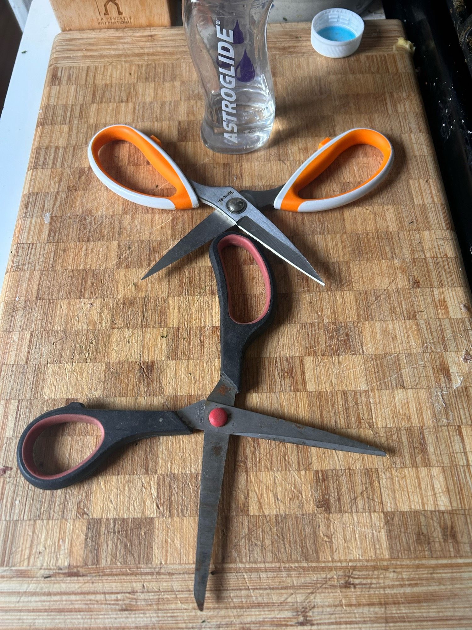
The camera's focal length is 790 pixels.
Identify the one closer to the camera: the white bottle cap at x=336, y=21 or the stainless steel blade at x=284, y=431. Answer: The stainless steel blade.
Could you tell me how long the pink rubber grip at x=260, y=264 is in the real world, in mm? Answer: It's about 62 millimeters long.
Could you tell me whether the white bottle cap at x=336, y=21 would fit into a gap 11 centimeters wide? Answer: yes
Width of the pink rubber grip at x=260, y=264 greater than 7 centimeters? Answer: no
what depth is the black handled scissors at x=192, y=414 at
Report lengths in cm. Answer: Estimated at 50 centimeters.
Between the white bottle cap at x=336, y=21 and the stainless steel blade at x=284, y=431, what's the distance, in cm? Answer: About 35 centimeters.
